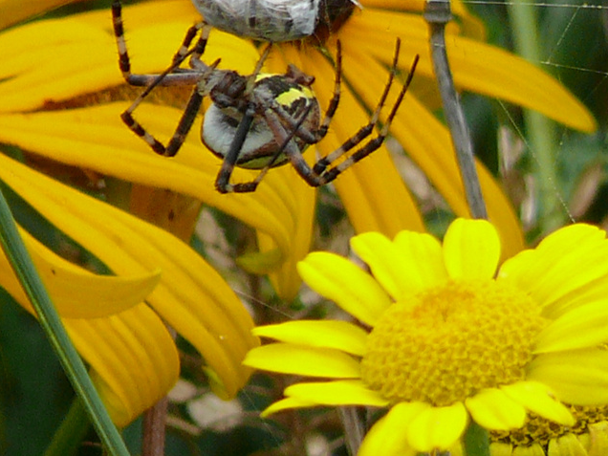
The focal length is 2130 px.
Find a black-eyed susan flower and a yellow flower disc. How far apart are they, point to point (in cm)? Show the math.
Black-eyed susan flower: pixel (314, 56), depth: about 26.3 cm
Yellow flower disc: pixel (451, 342), depth: about 17.9 cm
Difference across the image: about 2.5 cm
Depth difference = 26.3 - 17.9 = 8.4 cm
Total distance = sqrt(difference across the image^2 + depth difference^2) = sqrt(2.5^2 + 8.4^2) = 8.8 cm
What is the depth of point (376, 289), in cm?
19.4
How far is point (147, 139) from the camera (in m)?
0.231
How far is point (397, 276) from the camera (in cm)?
19.1
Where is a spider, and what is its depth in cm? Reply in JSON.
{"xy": [251, 111], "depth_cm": 22.8}
